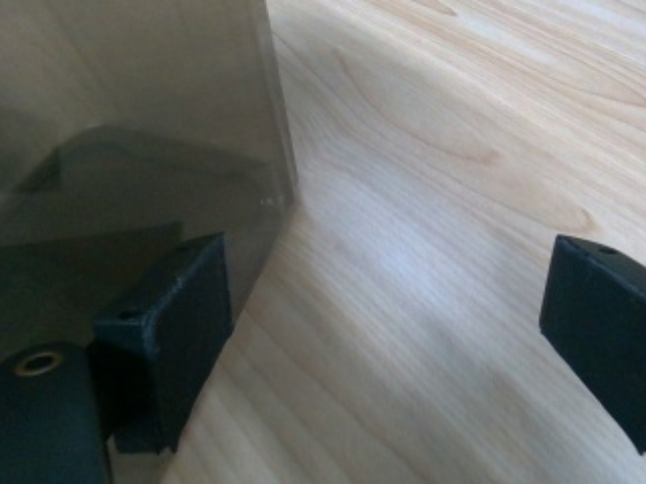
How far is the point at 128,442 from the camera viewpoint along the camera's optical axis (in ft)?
0.234

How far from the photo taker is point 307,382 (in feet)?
0.436

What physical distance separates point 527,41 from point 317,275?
0.146m

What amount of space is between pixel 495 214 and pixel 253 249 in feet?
0.286

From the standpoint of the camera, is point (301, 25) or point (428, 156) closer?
point (428, 156)

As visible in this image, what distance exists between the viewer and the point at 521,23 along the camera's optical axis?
7.92 inches

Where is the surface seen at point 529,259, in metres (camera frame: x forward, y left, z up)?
(0.141, -0.068, -0.006)

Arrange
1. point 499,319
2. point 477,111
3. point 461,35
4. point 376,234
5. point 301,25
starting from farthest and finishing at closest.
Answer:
point 301,25 > point 461,35 > point 477,111 > point 376,234 > point 499,319

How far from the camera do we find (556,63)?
18.4 centimetres

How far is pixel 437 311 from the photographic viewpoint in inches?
5.40

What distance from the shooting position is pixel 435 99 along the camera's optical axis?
0.184 metres

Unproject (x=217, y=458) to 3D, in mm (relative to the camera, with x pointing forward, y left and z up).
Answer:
(126, 30, -62)

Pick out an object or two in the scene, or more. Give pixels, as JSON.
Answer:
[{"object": "box wall", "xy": [87, 152]}]

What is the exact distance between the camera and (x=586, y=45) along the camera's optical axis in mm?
187

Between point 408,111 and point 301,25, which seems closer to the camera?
point 408,111

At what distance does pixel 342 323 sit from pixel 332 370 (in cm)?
1.5

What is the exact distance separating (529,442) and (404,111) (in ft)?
0.428

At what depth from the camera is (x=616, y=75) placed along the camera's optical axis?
17.5 centimetres
